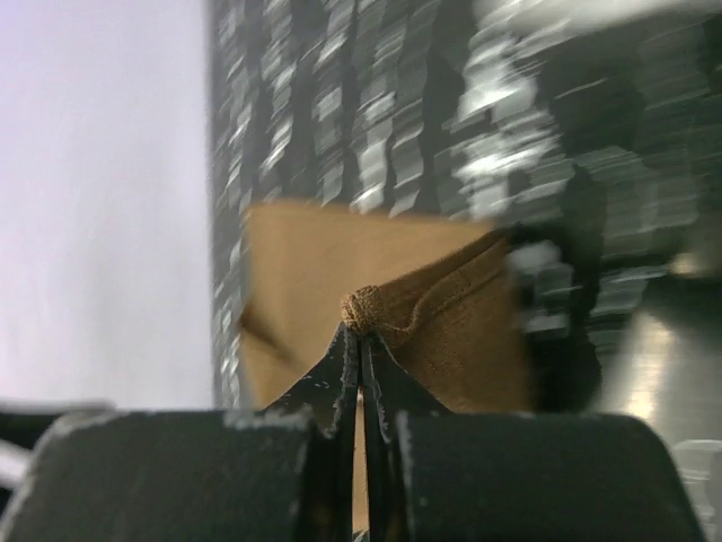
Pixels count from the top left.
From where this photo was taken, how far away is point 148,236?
Approx. 640 mm.
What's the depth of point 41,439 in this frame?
Approx. 334 mm.
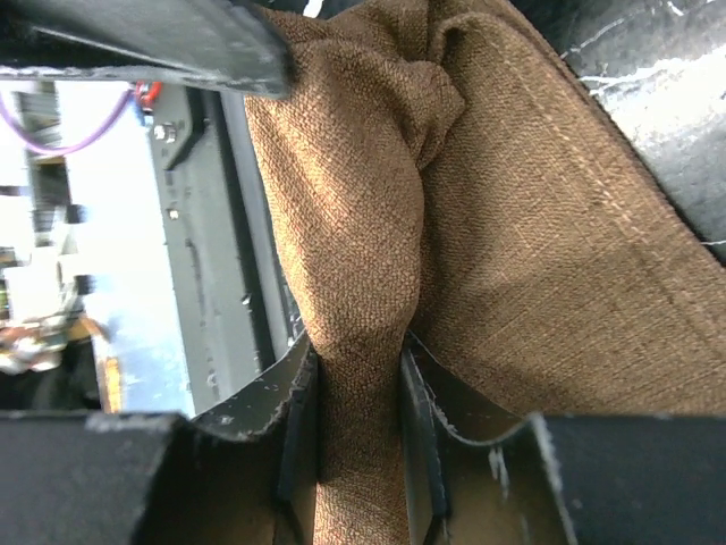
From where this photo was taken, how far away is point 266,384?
Approx. 94 mm.
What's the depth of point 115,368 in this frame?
Approx. 549 mm.
